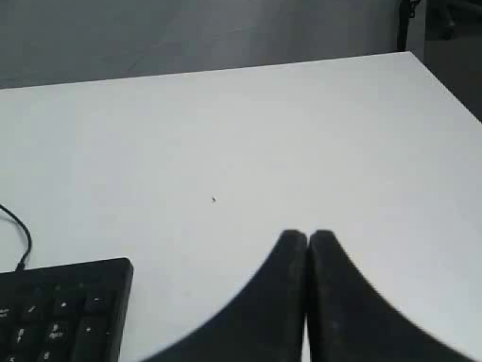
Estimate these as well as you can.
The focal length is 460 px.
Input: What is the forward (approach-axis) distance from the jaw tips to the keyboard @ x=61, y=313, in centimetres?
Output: 14.9 centimetres
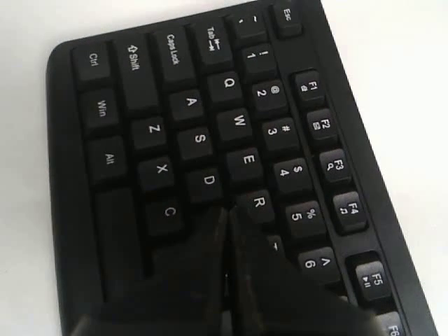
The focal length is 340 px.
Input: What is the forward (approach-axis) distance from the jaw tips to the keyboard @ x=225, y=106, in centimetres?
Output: 5.5 centimetres
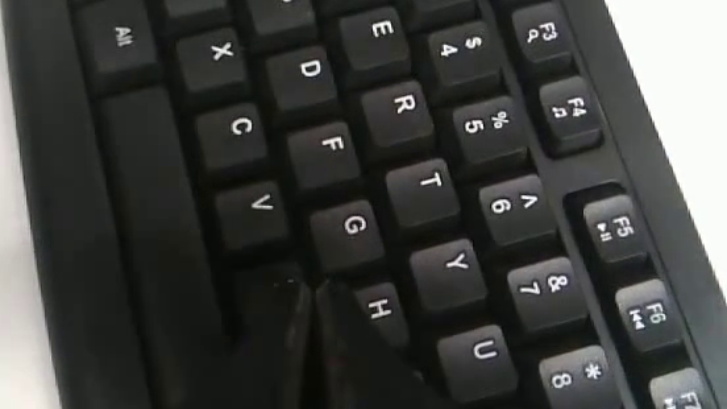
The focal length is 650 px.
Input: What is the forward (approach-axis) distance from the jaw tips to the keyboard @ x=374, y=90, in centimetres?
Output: 4.7 centimetres
